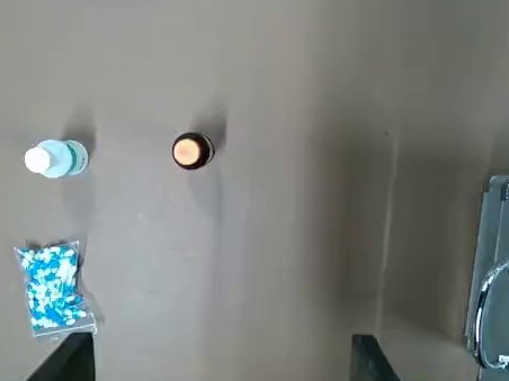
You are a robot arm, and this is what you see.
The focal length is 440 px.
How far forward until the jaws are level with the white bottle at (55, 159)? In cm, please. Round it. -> 36cm ahead.
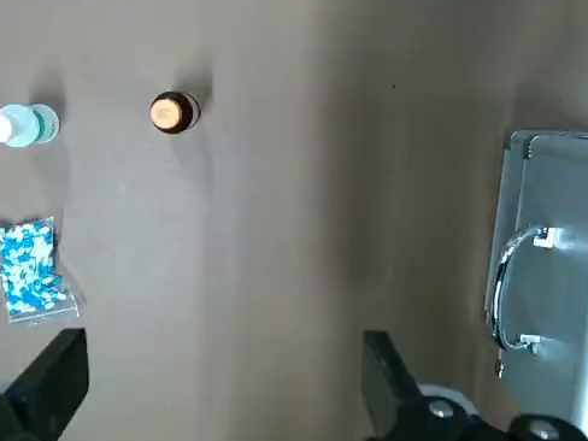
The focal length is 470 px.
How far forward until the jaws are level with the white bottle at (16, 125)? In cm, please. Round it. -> 33cm ahead.
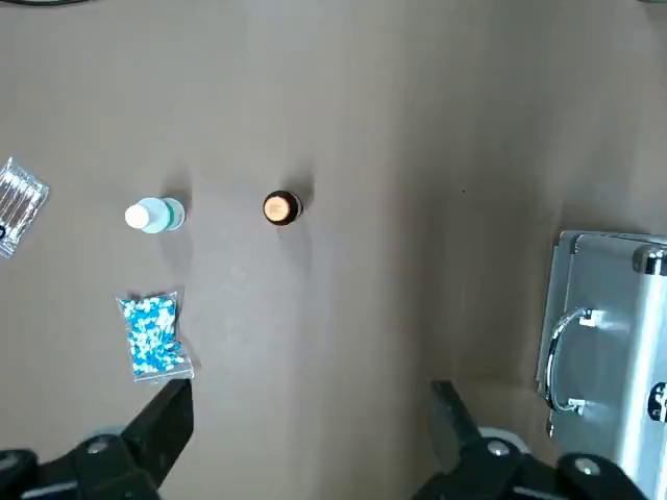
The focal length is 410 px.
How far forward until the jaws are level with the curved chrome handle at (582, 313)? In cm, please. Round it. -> 25cm ahead.
